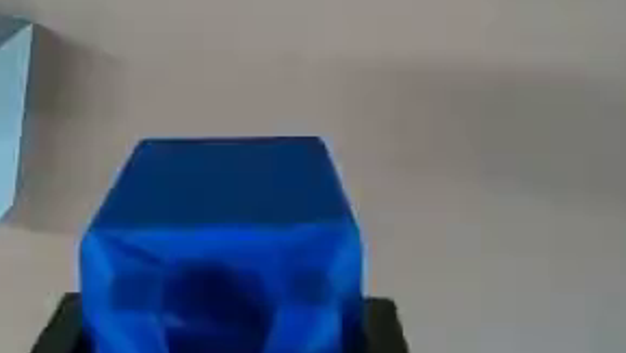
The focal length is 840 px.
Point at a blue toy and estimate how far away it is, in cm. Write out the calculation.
Pixel: (222, 260)
Endpoints: (87, 334), (343, 334)
Size in the image = 343 − 87 = 256 px
Physical size ≈ 4.0 cm
Distance = focal length × physical size / size in the image = 840 × 4.0 / 256 = 13.1 cm
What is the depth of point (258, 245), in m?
0.137
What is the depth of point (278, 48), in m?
0.369
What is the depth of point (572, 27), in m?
0.362
